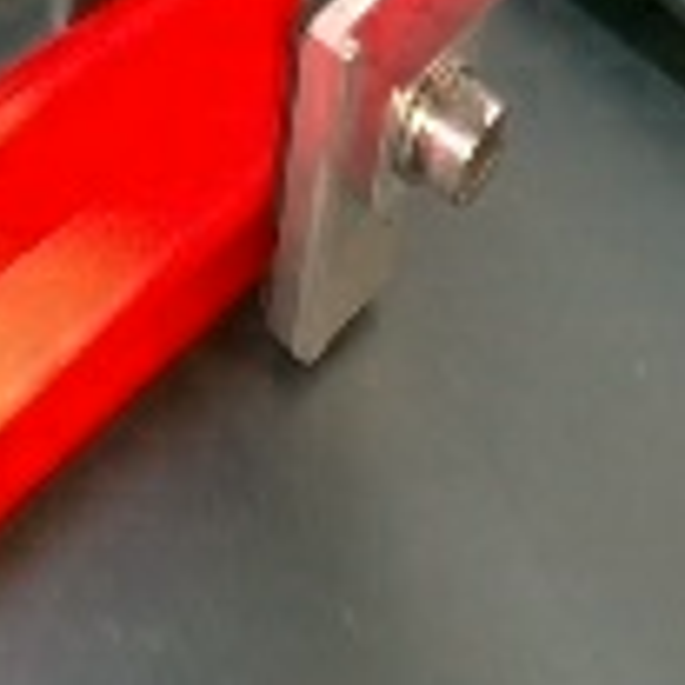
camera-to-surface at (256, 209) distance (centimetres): 14.1
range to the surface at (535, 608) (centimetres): 13.2
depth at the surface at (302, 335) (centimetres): 13.9
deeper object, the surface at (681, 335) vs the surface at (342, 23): surface at (681, 335)
